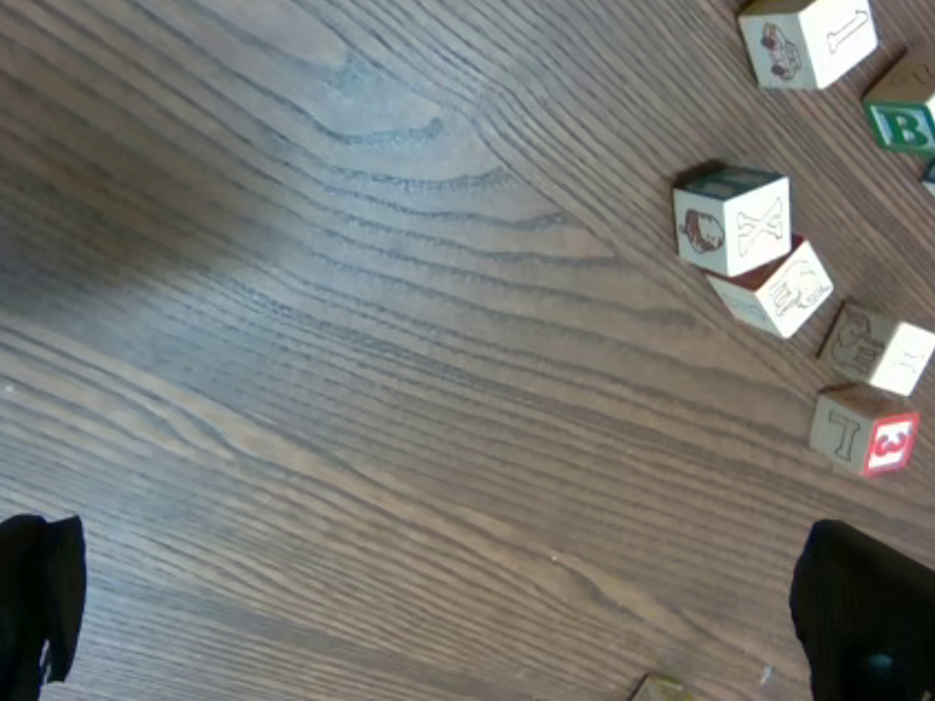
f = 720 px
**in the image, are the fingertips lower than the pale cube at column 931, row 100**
yes

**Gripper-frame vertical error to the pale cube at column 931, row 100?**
2.1 centimetres up

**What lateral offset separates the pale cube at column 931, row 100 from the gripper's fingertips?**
20.6 centimetres right

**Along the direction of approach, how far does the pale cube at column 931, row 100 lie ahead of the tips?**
21.8 centimetres

